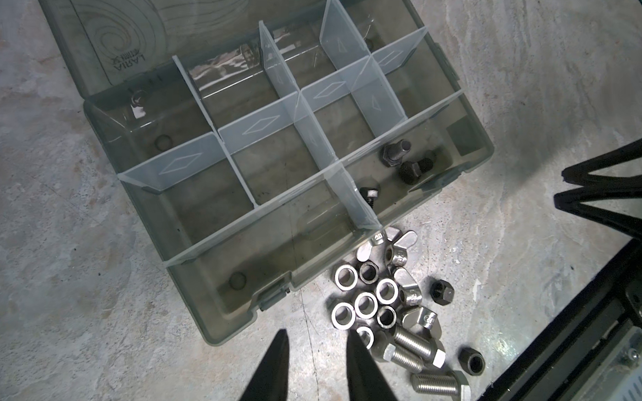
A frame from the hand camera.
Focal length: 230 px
Can you tell how far the spot at (116, 371) is from the camera, in metres? Just the number. -> 0.188
Tell me the distance from the viewpoint to the spot at (99, 187). [metres] Just the number. -> 0.206
Distance of the spot at (187, 348) relative to the spot at (99, 187), in metres? Just the number. -> 0.157
